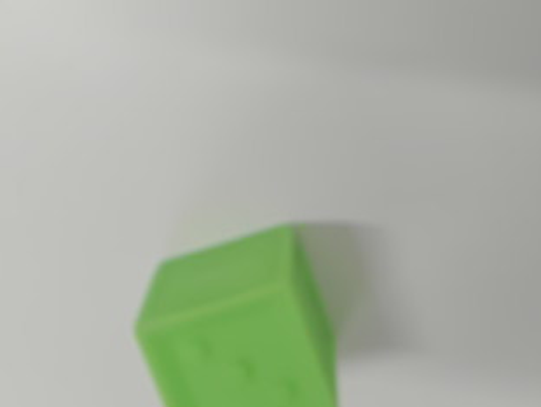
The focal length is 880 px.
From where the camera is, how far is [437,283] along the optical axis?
1.088 ft

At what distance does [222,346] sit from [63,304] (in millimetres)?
85

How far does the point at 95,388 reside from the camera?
35.2 centimetres

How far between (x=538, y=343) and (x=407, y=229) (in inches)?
2.72

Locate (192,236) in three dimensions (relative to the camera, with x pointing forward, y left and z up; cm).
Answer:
(33.0, 2.9, -1.2)

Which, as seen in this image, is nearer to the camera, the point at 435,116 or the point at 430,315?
the point at 435,116

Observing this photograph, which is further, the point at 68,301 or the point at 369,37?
the point at 68,301

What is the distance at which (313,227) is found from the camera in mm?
327

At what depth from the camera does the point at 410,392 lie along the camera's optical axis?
13.67 inches

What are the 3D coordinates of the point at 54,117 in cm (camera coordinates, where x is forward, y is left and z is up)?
(31.7, 7.7, 3.1)

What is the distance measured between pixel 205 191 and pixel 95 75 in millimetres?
57

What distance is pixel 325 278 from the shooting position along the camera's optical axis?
33.3 cm

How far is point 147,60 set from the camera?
1.013 ft

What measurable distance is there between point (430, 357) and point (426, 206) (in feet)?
0.202

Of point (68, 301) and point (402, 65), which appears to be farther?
point (68, 301)

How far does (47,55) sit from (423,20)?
0.429 feet

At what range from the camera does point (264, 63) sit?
0.307 meters

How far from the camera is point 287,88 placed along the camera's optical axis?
1.017 feet

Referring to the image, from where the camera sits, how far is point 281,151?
1.041ft

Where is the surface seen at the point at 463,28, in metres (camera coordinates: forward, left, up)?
(0.301, -0.066, 0.060)

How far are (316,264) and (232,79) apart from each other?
3.00 inches
